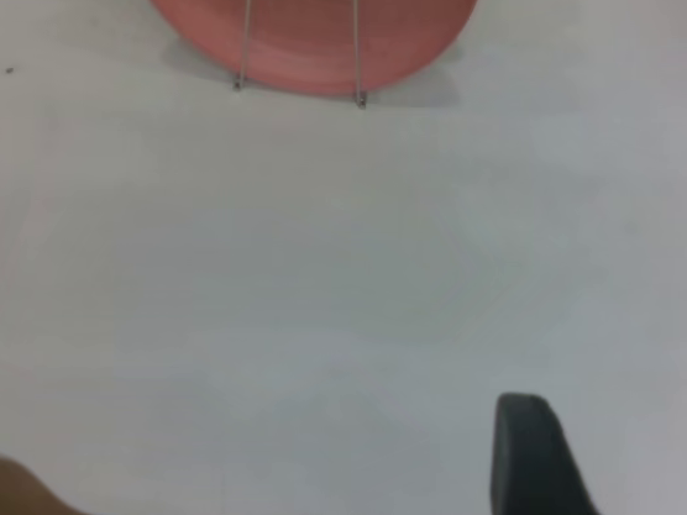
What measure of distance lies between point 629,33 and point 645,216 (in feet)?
0.515

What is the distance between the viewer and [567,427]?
0.428 m

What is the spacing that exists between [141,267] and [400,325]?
158 millimetres

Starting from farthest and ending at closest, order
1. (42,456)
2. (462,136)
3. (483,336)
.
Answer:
(462,136) → (483,336) → (42,456)

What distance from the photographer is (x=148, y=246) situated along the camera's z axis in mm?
454

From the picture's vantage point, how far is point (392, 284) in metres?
0.457

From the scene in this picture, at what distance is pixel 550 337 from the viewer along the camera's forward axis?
45.1 cm

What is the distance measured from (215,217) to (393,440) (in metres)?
0.173

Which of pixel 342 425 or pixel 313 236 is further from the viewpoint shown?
pixel 313 236

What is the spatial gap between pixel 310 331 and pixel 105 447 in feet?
0.417

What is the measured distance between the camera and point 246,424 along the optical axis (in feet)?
1.353

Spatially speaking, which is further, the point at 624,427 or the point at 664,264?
the point at 664,264

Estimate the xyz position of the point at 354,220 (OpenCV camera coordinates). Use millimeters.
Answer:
(7, -24, 475)

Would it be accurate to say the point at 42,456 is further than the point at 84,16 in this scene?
No

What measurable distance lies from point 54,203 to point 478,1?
13.21 inches

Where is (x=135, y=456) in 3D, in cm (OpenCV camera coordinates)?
(-11.0, 10.5, 40.0)

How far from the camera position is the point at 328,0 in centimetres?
50.5

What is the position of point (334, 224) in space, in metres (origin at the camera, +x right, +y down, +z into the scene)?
(-0.006, -0.021, 0.472)

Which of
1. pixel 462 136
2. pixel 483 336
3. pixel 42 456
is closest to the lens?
pixel 42 456

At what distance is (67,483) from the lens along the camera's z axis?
1.282 feet

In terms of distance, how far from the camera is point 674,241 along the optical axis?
19.24 inches

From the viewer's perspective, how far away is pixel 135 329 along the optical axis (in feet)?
1.412

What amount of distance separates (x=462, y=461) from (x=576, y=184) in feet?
0.668
